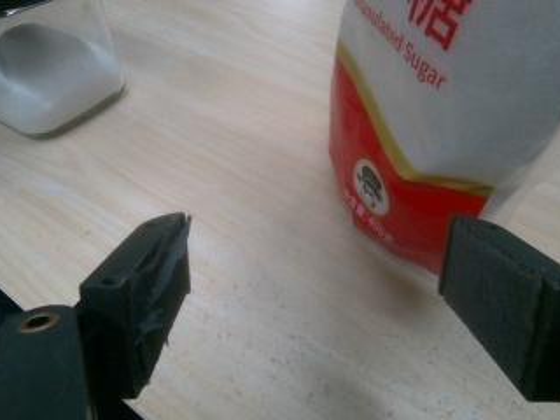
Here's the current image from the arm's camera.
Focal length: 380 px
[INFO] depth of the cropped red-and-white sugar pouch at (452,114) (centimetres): 10
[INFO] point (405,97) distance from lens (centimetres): 11
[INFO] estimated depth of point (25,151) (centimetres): 22
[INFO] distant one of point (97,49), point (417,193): point (97,49)
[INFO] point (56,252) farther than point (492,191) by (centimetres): 7
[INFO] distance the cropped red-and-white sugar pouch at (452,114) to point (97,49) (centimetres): 20
